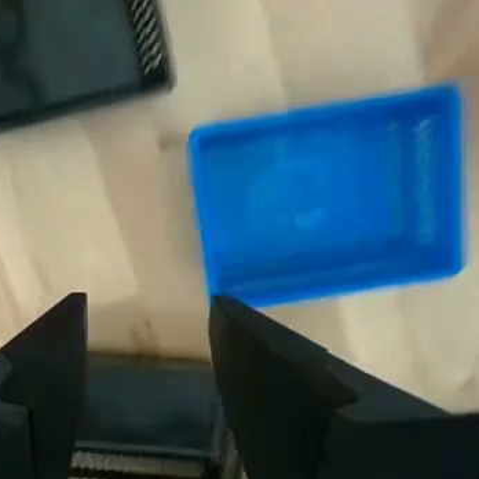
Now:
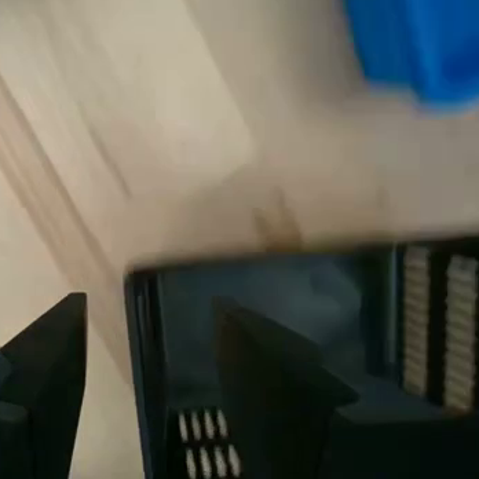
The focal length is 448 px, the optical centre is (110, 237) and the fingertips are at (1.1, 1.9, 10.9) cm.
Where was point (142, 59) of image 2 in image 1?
[72, 214]
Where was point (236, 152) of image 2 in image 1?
[125, 285]
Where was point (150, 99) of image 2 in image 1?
[74, 240]
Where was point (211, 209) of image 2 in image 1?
[104, 319]
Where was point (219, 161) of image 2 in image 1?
[114, 288]
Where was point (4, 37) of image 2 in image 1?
out of view
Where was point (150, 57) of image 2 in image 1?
[77, 214]
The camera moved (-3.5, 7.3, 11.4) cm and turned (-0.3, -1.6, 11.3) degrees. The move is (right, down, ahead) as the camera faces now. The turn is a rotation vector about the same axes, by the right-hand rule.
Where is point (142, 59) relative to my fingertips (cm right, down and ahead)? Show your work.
In image 1: (72, 214)
Lens distortion: small
Without the rotation = (72, 214) rotated by (0.3, 1.6, -11.3) degrees = (80, 218)
Shift in y = 218 − 59 = 159 px
Pixels from centre = 218 − 237 = -19 px
Depth = (focal length × move down − pixels from centre × move ahead) ÷ shift = (448 × 7.3 − (-19) × 11.4) ÷ 159 = (3270.4 − (-216.6)) ÷ 159 = 3487 ÷ 159 = 21.9 cm
Right of the camera = (x − centre x) × depth ÷ focal length = (142 − 110) × 21.9 ÷ 448 = 1.6 cm
Down from the camera = (y − centre y) × depth ÷ focal length = (59 − 237) × 21.9 ÷ 448 = -8.7 cm
From the fingertips = (right, down, depth) − fingertips = (1.6, -8.7, 21.9) − (1.1, 1.9, 10.9) = (0.5, -10.6, 11.0) cm
If I closed now, would that point be between the fingertips? no
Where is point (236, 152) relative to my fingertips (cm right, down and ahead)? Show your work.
In image 1: (125, 285)
Lens distortion: small
Without the rotation = (125, 285) rotated by (0.3, 1.6, -11.3) degrees = (146, 278)
Shift in y = 278 − 152 = 126 px
Pixels from centre = 278 − 237 = 41 px
Depth = (focal length × move down − pixels from centre × move ahead) ÷ shift = (448 × 7.3 − 41 × 11.4) ÷ 126 = (3270.4 − 467.4) ÷ 126 = 2803 ÷ 126 = 22.2 cm
Right of the camera = (x − centre x) × depth ÷ focal length = (236 − 110) × 22.2 ÷ 448 = 6.2 cm
Down from the camera = (y − centre y) × depth ÷ focal length = (152 − 237) × 22.2 ÷ 448 = -4.2 cm
From the fingertips = (right, down, depth) − fingertips = (6.2, -4.2, 22.2) − (1.1, 1.9, 10.9) = (5.1, -6.1, 11.3) cm
If I closed now, would that point be between the fingertips? no
